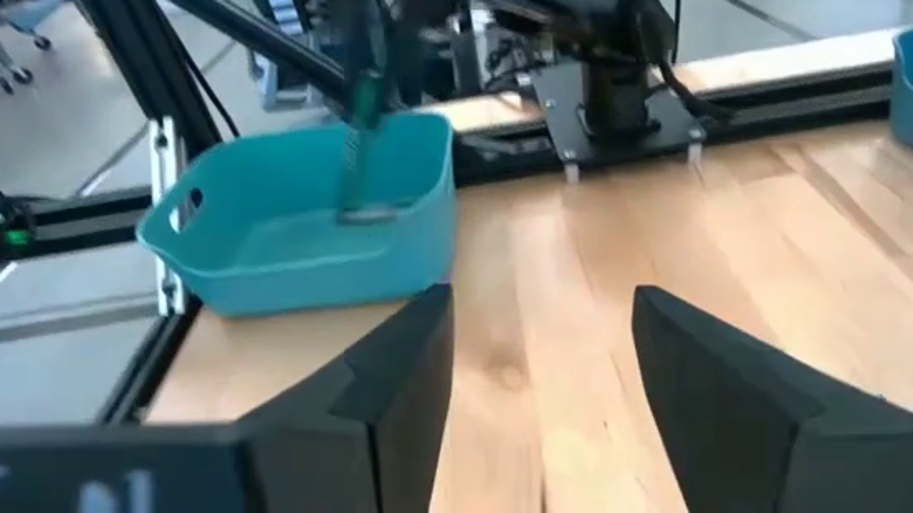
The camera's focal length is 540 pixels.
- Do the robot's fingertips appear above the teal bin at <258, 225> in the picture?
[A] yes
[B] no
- B
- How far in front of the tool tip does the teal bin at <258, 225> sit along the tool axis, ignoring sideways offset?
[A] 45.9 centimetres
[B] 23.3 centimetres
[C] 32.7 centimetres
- C
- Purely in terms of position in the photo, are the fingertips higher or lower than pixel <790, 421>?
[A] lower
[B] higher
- B
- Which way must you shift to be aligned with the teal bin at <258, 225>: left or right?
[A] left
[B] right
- A
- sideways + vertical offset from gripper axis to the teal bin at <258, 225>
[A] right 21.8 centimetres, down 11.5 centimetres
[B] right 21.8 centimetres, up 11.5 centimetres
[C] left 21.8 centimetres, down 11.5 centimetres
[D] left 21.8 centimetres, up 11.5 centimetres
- C
